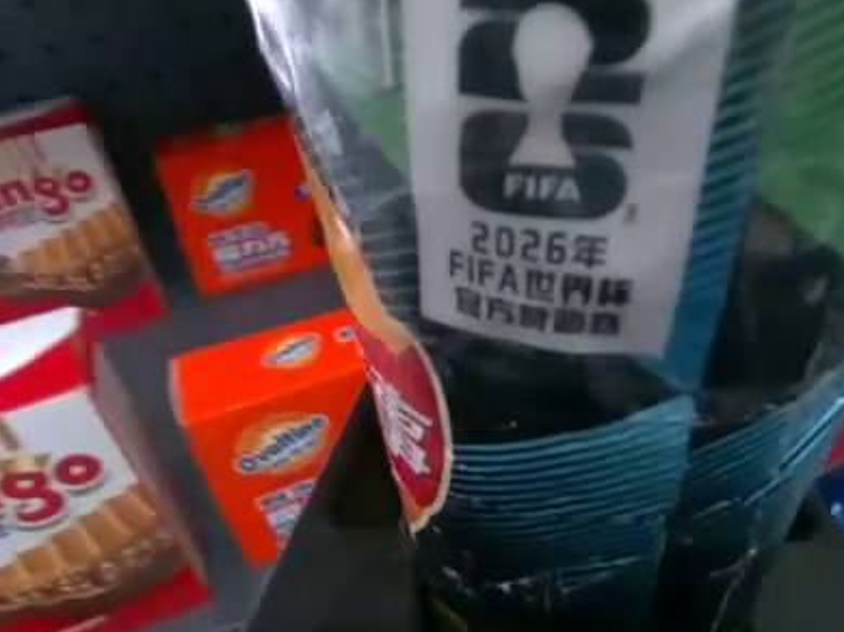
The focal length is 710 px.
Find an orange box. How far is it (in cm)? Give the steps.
Pixel: (232, 165)
Edges: (218, 128), (261, 280)
Size in pixels = sqrt((261 - 218)**2 + (280 - 128)**2) = 158 px
Physical size ~ 9.8 cm
Distance from the camera = focal length * physical size / size in pixels = 710 * 9.8 / 158 = 44.0 cm
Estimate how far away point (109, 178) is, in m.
0.40
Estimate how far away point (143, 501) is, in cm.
25.4
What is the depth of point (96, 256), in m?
0.42
